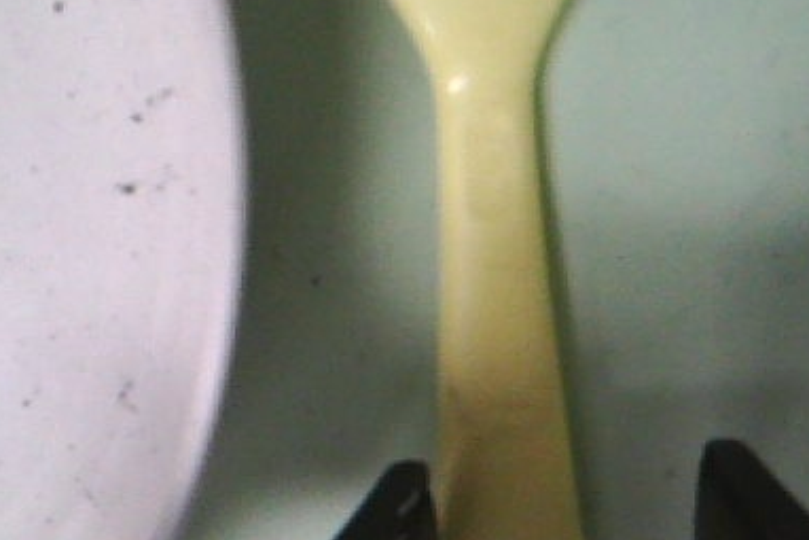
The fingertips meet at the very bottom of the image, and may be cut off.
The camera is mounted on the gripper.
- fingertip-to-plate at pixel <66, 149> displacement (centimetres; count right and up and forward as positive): (-6, +4, +3)
